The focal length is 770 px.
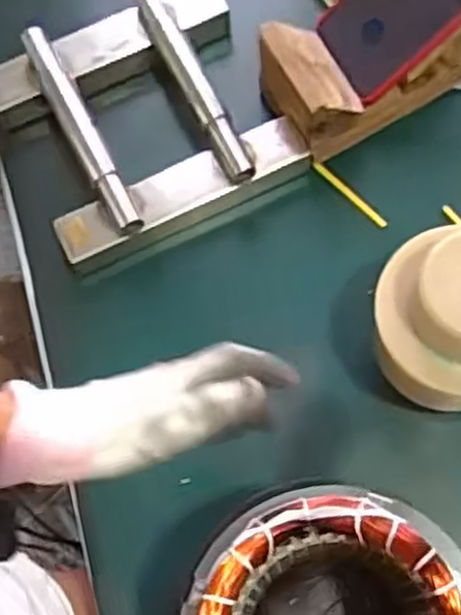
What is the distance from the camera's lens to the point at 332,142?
614mm

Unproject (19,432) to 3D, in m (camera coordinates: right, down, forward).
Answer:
(-0.097, 0.059, 0.358)

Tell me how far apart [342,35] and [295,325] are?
0.222 metres

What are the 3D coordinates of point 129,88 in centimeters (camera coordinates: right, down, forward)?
(-7.9, -17.0, 66.2)

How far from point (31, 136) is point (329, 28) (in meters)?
0.246

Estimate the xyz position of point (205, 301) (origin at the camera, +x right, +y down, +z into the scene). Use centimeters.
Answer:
(-1.8, -0.2, 59.9)

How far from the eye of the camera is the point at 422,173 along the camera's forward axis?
615mm

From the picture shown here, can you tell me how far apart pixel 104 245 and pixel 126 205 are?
0.035m

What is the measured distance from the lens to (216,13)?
2.143ft

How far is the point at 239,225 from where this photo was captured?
24.01 inches

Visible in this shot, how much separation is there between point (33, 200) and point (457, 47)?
353 mm

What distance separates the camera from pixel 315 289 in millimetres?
590

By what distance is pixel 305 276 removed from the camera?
1.948 ft

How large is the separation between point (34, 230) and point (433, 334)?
35.4 cm

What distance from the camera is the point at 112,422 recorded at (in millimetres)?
371

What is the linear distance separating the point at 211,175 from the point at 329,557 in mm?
295

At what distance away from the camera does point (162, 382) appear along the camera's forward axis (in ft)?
1.290

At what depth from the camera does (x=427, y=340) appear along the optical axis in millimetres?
473
